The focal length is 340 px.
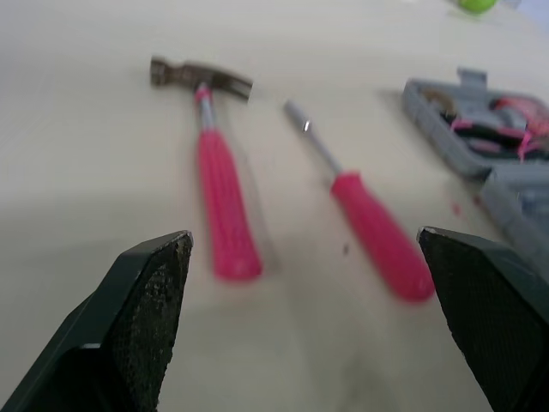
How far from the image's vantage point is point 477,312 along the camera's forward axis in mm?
75

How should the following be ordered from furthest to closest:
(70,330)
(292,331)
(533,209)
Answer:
(533,209) → (292,331) → (70,330)

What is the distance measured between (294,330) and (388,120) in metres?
0.20

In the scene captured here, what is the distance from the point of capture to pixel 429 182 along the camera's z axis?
0.764 feet

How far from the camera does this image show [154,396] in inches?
2.77

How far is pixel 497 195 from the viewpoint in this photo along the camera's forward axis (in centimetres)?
22.8

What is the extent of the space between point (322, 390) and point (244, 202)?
3.60 inches

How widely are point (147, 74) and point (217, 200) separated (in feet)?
0.40

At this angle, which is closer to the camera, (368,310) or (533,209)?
(368,310)

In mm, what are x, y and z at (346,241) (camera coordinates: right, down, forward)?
(35, 17, 177)

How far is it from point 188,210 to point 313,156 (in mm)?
92

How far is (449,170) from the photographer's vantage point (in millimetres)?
250

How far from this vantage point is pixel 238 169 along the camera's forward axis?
7.35 inches

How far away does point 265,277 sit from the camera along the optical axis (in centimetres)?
15.0

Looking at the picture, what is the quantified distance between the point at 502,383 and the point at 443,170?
0.20m

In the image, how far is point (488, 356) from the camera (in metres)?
0.07

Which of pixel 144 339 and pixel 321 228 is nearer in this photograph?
pixel 144 339

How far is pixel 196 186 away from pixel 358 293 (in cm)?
9.4

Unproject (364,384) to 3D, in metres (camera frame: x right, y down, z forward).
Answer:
(0.033, 0.069, 0.133)

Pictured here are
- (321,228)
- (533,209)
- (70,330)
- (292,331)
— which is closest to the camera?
(70,330)

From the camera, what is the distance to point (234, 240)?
149 mm

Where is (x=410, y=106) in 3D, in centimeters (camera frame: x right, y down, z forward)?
(11.4, -9.1, 29.6)

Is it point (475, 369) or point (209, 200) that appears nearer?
point (475, 369)
